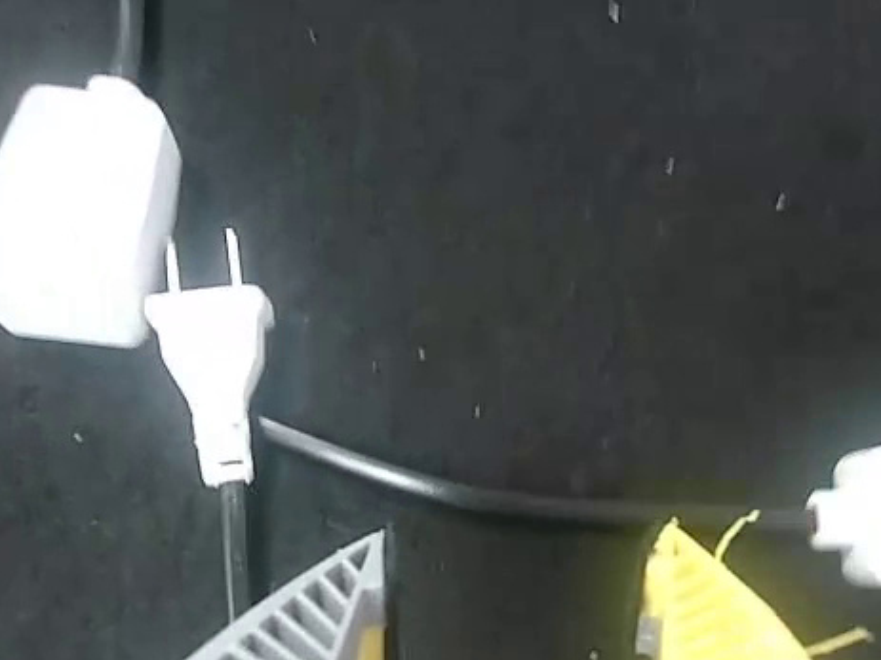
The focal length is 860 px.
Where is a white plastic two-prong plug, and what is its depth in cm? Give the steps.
Position in the image: (212, 330)
Edges: (173, 375), (262, 344)
Size in the image = sqrt((262 - 173)^2 + (375 - 344)^2) = 94 px
Physical size: about 1.8 cm
Distance = focal length * physical size / size in the image = 860 * 1.8 / 94 = 16.5 cm
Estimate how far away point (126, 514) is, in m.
0.181
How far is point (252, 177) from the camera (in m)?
0.202
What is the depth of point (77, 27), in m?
0.210
